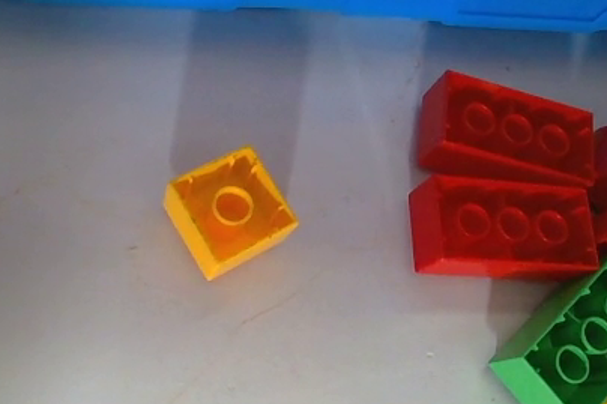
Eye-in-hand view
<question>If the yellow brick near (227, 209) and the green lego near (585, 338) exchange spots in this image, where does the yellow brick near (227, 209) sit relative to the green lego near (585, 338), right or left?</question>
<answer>Right.</answer>
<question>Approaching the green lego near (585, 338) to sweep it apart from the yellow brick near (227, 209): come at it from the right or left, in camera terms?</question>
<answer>Left.</answer>
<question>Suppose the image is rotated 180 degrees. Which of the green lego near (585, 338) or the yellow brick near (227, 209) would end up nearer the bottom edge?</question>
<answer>The yellow brick.</answer>
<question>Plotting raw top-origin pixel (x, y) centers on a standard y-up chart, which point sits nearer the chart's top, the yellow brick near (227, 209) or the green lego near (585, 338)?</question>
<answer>The green lego.</answer>
